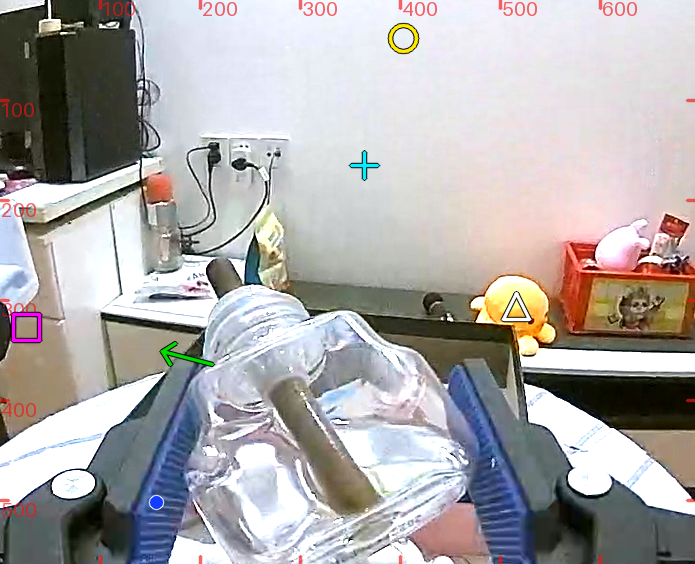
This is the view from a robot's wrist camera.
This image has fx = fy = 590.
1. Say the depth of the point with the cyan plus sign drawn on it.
roughly 1.48 m
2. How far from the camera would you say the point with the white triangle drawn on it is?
roughly 1.22 m
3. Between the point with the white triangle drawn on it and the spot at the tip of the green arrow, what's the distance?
roughly 0.80 m
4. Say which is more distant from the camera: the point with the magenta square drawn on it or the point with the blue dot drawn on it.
the point with the magenta square drawn on it
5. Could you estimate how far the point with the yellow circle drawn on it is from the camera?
roughly 1.34 m
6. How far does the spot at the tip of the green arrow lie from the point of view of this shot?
roughly 1.31 m
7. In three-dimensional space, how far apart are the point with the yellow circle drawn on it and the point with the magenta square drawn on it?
roughly 1.14 m
